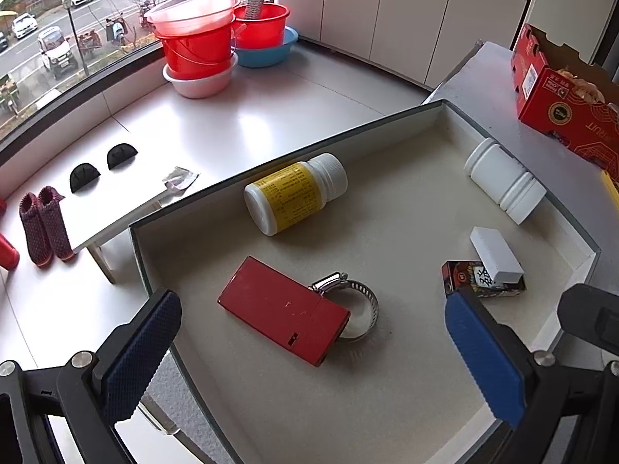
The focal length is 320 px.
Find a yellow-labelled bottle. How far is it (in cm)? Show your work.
Pixel: (293, 200)
Edges: (285, 167), (309, 216)
Apparent span = sqrt((309 - 285)**2 + (216 - 167)**2) = 55 px
Actual span ~ 3.5 cm
Distance = focal length * actual span / apparent span = 320 * 3.5 / 55 = 20.4 cm
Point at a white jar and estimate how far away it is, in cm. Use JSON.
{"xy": [503, 179], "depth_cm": 21.6}
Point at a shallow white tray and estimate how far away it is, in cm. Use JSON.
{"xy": [539, 287], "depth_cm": 19.3}
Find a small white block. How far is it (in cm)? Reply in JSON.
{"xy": [495, 254], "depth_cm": 18.3}
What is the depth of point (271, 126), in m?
1.128
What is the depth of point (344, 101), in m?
1.252
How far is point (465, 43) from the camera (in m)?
1.019
